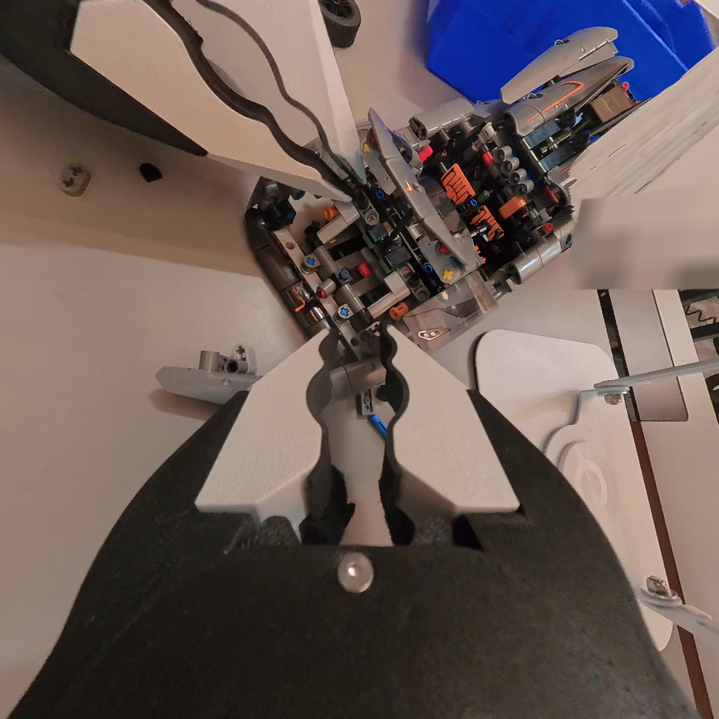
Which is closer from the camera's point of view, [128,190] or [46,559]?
[46,559]

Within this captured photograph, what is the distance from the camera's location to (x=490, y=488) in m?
0.067

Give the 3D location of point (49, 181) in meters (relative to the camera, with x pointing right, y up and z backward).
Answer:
(-0.138, 0.079, -0.137)

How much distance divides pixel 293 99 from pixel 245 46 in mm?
149

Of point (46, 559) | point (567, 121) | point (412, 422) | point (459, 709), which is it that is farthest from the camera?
point (567, 121)

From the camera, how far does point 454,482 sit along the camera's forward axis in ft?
0.223

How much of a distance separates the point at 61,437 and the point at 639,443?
399 millimetres

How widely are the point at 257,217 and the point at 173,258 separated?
0.154ft

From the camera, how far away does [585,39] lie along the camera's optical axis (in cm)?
20.5

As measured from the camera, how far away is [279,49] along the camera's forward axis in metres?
0.101

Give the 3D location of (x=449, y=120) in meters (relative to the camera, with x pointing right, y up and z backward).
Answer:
(0.054, 0.141, -0.183)

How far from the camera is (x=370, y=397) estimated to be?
0.173m

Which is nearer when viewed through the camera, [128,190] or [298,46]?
[298,46]

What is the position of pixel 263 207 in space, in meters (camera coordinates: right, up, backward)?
(-0.050, 0.079, -0.161)

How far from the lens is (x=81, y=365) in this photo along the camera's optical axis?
12.6 cm

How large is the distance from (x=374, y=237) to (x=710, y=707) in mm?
417

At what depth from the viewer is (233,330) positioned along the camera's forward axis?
0.507 feet

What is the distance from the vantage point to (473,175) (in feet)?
0.593

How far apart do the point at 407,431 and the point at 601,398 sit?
10.14 inches

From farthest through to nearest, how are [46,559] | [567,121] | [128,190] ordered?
[567,121], [128,190], [46,559]

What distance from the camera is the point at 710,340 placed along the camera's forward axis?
1066 millimetres

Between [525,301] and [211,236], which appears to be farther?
[525,301]

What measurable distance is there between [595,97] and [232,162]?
22.2 cm
